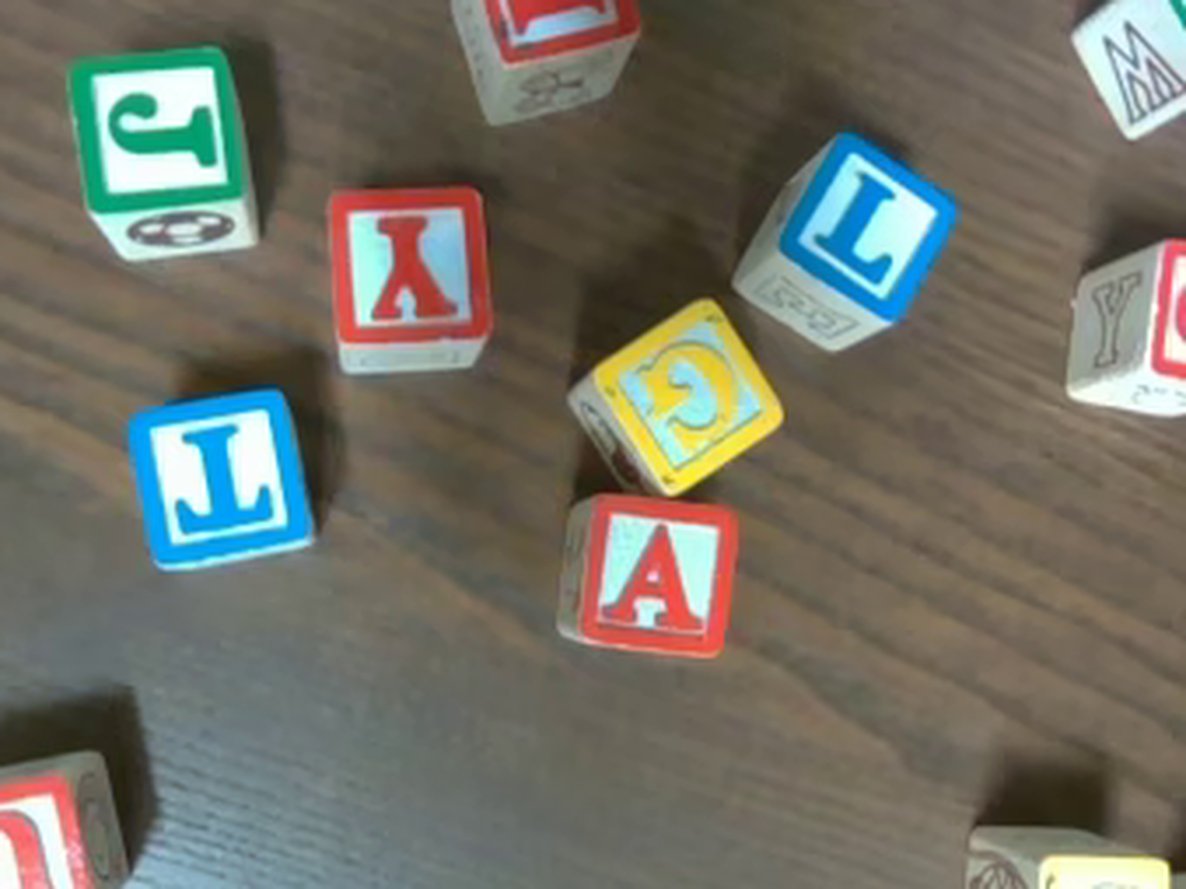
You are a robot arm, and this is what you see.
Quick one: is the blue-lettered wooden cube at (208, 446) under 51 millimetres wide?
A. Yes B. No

A

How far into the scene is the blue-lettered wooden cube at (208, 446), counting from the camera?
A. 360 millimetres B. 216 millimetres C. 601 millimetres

B

